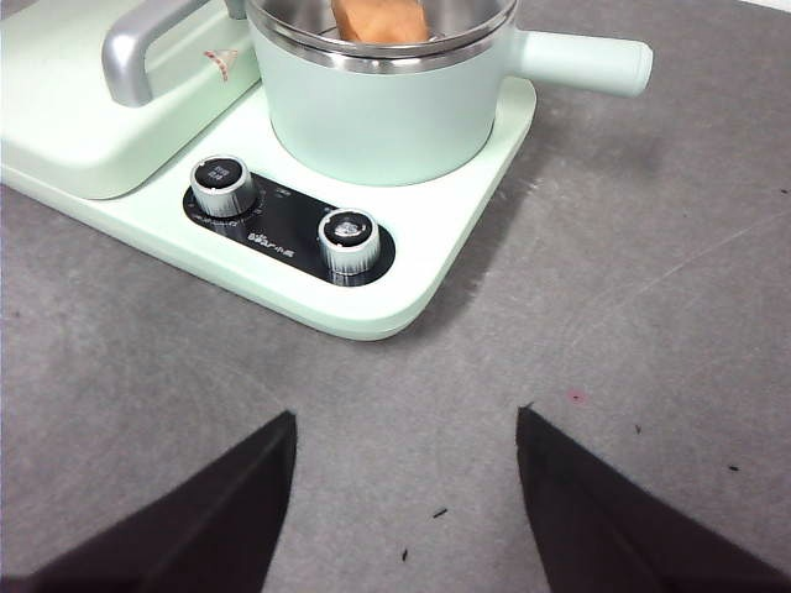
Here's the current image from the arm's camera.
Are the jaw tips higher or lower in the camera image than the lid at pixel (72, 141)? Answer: lower
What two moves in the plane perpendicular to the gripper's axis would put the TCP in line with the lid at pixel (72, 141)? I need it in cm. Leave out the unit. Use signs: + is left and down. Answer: (18.8, -3.9)
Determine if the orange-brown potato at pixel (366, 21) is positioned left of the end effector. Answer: yes
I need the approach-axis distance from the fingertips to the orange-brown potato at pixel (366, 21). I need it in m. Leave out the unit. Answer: 0.248
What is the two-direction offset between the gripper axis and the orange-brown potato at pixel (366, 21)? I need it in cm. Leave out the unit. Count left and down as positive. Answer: (2.3, -10.2)
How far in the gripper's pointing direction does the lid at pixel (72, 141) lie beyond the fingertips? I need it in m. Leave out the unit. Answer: 0.221
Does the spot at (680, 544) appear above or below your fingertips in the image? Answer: below
